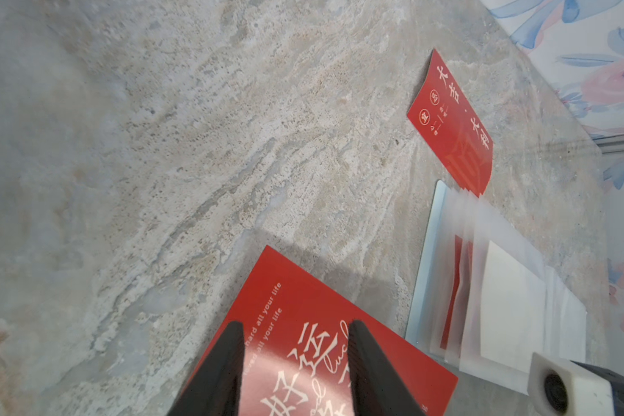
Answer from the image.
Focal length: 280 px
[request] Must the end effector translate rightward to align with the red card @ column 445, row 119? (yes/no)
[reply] Yes.
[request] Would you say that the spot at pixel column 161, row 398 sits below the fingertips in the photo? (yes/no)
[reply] Yes.
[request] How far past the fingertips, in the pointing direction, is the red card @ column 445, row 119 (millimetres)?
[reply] About 211 mm.
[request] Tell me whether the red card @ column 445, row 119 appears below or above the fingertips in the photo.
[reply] Above.
